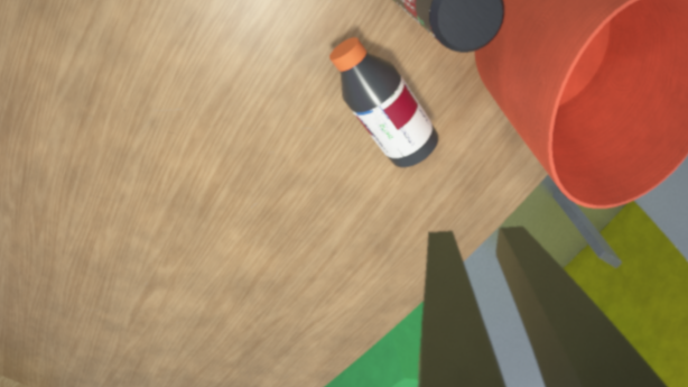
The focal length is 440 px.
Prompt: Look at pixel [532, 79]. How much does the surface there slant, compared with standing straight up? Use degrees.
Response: 3°

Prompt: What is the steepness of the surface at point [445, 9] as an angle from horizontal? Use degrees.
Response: 1°

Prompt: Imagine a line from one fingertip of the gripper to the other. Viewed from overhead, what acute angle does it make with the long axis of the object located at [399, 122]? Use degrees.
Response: 59°

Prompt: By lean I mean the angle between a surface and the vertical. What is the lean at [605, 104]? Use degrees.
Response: 5°

